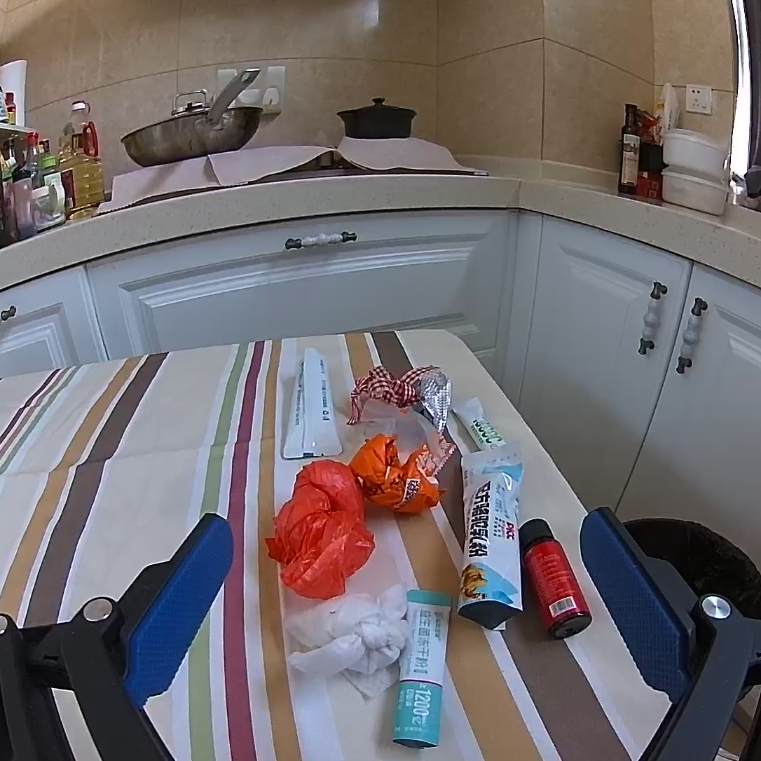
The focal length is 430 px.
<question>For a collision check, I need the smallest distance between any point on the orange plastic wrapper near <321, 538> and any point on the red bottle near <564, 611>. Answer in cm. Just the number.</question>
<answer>8.1</answer>
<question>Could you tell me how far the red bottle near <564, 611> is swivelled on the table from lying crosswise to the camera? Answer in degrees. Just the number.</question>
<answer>84</answer>
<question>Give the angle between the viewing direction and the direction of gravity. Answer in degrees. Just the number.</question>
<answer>61</answer>
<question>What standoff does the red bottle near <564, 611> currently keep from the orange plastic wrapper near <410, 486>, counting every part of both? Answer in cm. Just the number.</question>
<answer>5.2</answer>
